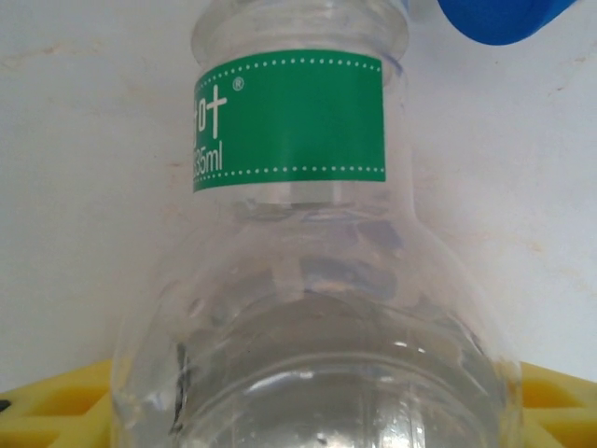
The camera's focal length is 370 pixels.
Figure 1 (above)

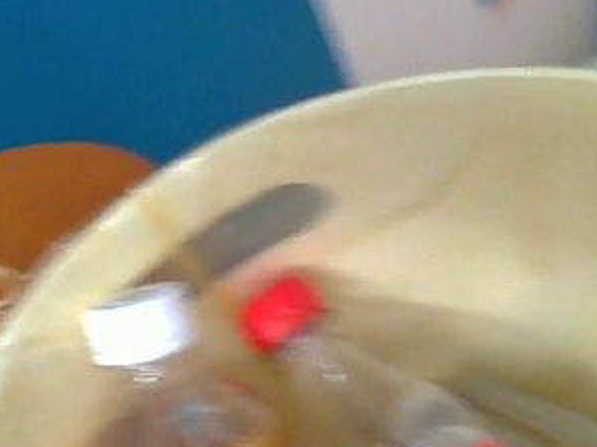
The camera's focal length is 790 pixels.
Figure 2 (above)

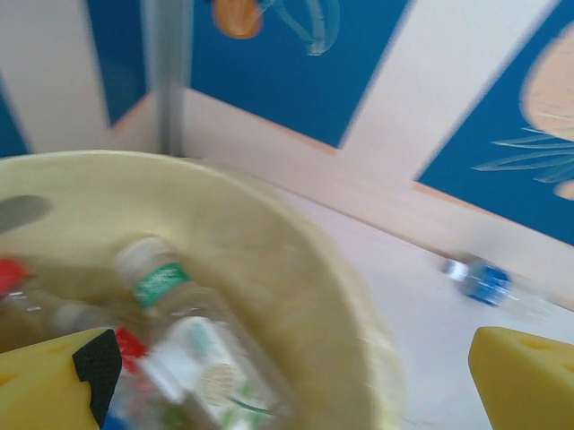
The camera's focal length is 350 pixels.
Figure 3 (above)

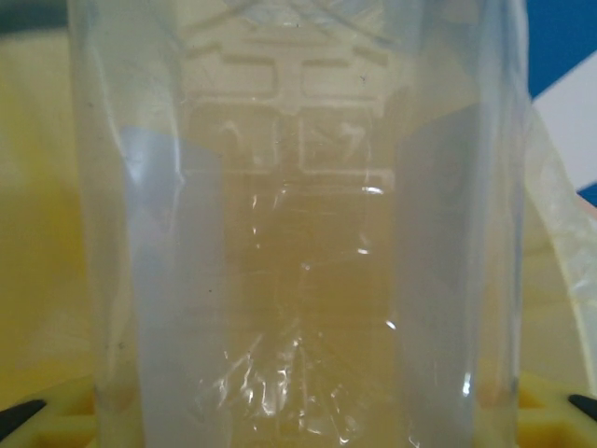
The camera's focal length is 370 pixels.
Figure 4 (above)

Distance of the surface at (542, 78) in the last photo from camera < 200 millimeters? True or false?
False.
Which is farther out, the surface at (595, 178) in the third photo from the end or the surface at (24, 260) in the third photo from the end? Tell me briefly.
I'd go with the surface at (24, 260) in the third photo from the end.
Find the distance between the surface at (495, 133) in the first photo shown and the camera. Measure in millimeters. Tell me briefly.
It's 108 millimeters away.
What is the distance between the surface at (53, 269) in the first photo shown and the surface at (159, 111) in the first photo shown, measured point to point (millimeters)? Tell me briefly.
Around 48 millimeters.
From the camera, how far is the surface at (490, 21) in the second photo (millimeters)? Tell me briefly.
It's roughly 476 millimeters from the lens.
